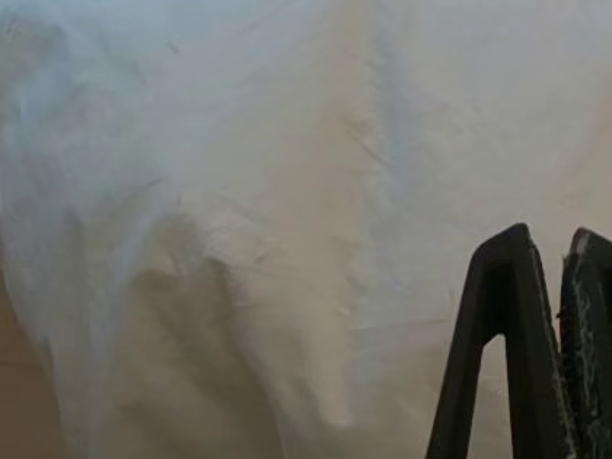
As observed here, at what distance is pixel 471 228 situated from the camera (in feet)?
1.34

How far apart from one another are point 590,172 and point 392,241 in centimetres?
9.3

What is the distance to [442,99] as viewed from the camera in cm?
42.3

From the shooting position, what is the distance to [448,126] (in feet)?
1.38

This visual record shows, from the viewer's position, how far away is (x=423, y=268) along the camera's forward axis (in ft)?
1.37

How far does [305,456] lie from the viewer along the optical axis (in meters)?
0.47

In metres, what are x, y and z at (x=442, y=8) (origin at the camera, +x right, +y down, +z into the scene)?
(0.063, -0.101, 0.434)

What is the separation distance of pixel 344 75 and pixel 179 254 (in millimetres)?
111

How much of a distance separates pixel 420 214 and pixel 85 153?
172 mm

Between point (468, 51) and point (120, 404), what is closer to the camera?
point (468, 51)

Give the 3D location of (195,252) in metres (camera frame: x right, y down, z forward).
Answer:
(-0.048, 0.011, 0.444)

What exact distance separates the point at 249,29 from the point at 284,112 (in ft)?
0.15

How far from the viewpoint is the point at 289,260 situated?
1.432ft

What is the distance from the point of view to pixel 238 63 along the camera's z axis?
1.489ft

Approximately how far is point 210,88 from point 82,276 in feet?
0.40

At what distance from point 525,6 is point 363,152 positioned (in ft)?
0.32

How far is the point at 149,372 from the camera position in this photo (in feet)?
1.65

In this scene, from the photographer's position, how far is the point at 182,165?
44.8cm

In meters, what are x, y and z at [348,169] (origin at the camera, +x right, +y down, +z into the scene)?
(0.020, -0.027, 0.436)
